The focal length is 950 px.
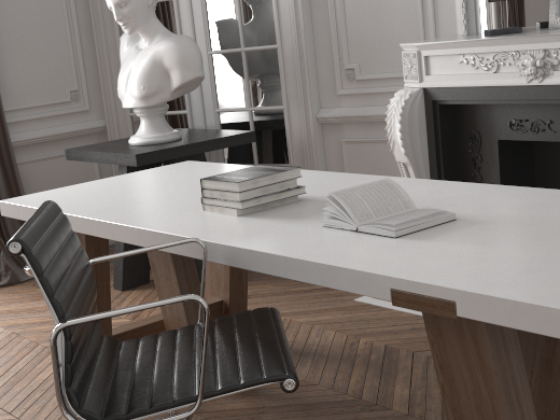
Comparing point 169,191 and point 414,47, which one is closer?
point 169,191

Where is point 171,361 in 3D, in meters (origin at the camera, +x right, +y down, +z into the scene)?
(-0.27, 0.37, 2.32)

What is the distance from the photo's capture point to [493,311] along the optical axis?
72.9 inches

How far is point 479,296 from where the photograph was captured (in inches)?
73.7

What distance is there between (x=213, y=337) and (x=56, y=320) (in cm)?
51

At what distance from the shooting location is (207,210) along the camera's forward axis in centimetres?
299

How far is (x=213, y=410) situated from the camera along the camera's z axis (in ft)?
10.9

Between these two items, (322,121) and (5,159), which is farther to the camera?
(5,159)

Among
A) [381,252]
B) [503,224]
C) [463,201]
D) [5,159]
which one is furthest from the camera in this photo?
[5,159]

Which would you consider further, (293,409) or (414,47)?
(414,47)

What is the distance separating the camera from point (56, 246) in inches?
87.3

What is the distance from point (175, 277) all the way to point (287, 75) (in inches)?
78.3

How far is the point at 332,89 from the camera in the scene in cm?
512

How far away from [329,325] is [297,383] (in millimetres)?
2053

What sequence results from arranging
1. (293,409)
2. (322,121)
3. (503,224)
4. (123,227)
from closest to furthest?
(503,224) → (123,227) → (293,409) → (322,121)

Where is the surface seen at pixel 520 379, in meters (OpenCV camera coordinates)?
(0.51, 0.36, 2.03)

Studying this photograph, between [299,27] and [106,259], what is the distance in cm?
282

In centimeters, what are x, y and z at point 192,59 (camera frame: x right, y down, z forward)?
(-45, -76, 481)

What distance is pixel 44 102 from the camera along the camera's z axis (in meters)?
5.83

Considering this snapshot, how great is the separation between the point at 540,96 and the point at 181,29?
7.89ft

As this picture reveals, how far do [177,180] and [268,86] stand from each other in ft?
5.68

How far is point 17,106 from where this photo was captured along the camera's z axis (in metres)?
5.73

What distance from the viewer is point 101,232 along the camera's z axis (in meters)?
3.04
